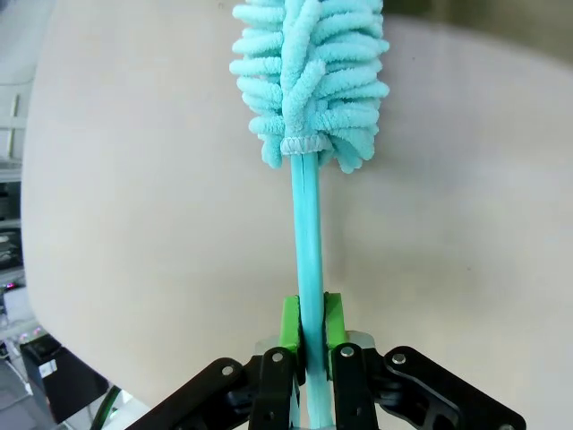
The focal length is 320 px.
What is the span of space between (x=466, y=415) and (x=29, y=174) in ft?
1.639

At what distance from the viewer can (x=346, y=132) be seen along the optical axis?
5.10 inches

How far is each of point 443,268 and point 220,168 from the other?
17.3 centimetres

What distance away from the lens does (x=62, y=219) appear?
317 millimetres

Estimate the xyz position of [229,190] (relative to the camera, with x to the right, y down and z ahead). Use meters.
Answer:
(-0.046, -0.022, 0.238)

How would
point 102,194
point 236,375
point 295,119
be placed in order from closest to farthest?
point 236,375 → point 295,119 → point 102,194

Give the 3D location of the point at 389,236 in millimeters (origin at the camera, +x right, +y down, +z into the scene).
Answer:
(64, 10, 205)

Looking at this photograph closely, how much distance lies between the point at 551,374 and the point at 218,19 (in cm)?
38.7

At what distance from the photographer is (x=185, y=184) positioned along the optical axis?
251 mm

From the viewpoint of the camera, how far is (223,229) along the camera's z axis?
24.4 centimetres

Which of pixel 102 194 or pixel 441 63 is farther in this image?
pixel 102 194

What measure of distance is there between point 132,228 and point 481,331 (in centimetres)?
30.0

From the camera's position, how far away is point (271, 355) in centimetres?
10.8

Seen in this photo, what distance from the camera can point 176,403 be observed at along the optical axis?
0.283 ft

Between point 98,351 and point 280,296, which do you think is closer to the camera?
point 280,296

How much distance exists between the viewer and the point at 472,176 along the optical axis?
0.600 ft

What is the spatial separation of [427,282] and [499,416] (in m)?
0.139

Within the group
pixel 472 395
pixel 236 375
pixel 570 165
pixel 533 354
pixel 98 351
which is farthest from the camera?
pixel 98 351

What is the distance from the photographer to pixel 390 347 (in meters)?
0.214

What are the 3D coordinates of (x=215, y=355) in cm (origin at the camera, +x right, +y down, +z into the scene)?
(-6.7, 11.8, 26.5)

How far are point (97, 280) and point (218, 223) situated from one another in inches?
7.03

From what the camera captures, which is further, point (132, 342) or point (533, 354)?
point (132, 342)

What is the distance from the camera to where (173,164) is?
0.252 metres
